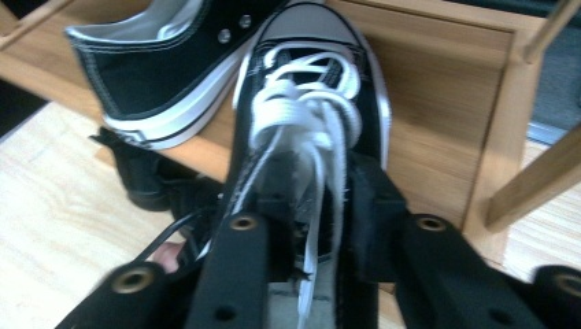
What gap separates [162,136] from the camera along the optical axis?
0.623ft

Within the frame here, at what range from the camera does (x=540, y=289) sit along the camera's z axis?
58 millimetres

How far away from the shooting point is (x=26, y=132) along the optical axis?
492 millimetres

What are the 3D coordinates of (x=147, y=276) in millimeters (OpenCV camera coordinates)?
(-29, 23, 60)

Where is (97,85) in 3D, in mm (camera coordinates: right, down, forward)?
(-105, -43, 161)

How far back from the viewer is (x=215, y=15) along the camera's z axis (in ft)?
0.60

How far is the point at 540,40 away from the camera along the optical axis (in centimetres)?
19.9

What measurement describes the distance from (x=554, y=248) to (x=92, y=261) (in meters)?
0.54

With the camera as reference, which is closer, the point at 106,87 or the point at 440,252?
the point at 440,252

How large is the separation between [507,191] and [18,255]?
0.52 meters

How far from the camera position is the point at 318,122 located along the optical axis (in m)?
0.11

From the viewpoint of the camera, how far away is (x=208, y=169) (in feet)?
0.64

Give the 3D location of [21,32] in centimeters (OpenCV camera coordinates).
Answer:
(-27.3, -13.4, 30.1)

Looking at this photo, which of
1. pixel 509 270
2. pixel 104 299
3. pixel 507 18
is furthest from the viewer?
pixel 509 270

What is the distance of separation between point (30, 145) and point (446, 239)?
611mm

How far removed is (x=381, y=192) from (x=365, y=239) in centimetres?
1.3

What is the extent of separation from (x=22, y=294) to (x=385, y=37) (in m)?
0.49

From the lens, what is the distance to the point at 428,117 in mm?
201

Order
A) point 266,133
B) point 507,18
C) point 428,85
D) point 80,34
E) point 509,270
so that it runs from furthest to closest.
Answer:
point 509,270, point 507,18, point 428,85, point 80,34, point 266,133

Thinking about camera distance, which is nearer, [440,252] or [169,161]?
[440,252]

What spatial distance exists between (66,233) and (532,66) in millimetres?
524

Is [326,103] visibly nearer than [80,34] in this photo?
Yes

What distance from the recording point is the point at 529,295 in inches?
2.35
